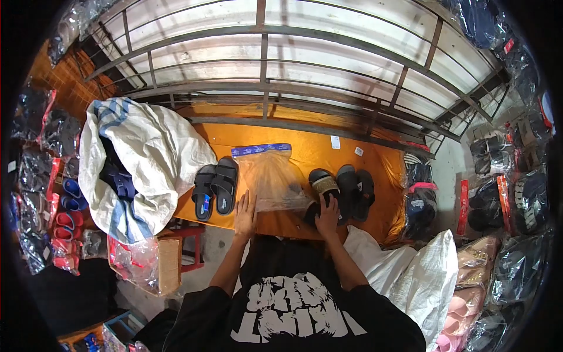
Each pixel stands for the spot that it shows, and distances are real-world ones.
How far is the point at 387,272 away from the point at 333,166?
0.546 meters

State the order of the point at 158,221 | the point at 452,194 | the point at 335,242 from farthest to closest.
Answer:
1. the point at 452,194
2. the point at 158,221
3. the point at 335,242

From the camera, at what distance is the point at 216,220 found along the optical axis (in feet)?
2.543

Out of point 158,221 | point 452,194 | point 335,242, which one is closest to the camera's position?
point 335,242

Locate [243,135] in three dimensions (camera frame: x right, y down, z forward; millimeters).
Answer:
(-207, -231, 886)

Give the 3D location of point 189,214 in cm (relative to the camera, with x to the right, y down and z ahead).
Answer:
(-45.4, 16.3, 77.3)

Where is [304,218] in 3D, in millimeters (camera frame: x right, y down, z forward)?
(87, 162, 769)

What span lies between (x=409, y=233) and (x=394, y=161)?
1.347 feet

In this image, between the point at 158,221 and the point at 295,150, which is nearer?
the point at 158,221

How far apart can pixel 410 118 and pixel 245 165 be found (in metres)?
0.773

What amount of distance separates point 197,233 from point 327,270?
1.210 metres

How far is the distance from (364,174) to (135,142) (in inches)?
42.00

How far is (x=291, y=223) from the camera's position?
77.0 cm

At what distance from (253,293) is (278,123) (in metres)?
0.677

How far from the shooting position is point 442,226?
0.730 meters

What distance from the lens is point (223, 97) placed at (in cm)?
94.1

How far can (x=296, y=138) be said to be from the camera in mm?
896

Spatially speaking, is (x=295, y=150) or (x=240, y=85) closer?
(x=240, y=85)

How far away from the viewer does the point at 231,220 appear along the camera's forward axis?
2.496ft

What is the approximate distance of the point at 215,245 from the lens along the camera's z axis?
1409mm

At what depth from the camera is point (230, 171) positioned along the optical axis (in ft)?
2.614

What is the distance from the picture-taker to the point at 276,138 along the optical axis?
0.880 meters

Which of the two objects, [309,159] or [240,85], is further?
[309,159]
